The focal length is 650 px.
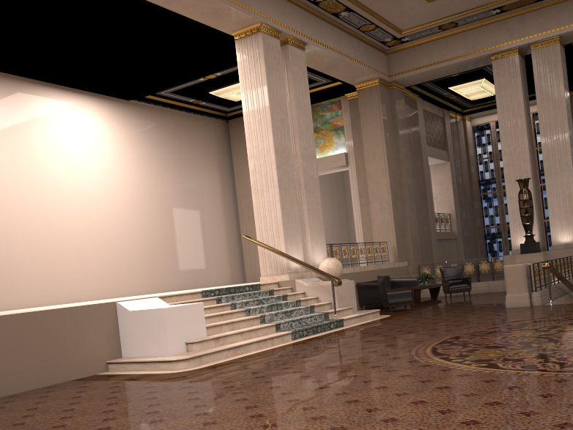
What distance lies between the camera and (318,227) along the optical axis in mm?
14768

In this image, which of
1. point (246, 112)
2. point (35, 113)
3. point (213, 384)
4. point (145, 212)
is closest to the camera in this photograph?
point (213, 384)

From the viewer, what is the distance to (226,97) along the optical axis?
1888cm

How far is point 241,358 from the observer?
28.7 ft

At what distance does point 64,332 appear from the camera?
846cm

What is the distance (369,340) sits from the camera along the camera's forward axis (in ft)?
30.1

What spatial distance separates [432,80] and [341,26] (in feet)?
13.3

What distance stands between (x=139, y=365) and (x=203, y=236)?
11541 mm

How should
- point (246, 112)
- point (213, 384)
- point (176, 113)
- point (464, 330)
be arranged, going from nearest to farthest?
point (213, 384) < point (464, 330) < point (246, 112) < point (176, 113)

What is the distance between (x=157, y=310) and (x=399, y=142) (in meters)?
12.0

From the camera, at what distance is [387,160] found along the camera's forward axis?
60.8 feet

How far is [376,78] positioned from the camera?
18689 millimetres

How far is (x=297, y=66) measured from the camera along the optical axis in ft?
49.2

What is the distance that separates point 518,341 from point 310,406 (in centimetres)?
350

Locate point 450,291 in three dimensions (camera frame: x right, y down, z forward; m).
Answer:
(4.26, 1.97, 16.53)

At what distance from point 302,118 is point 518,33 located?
6.59 m

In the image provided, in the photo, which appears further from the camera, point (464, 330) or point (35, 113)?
point (35, 113)

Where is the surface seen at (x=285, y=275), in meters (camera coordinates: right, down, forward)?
(-0.02, 1.27, 13.46)

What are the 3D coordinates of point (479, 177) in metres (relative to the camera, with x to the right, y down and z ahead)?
(7.48, -1.43, 25.14)

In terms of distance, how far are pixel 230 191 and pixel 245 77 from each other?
7773mm

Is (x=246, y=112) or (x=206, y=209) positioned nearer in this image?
(x=246, y=112)

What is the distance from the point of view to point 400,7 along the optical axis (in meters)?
16.4

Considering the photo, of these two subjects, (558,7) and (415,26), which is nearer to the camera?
(558,7)
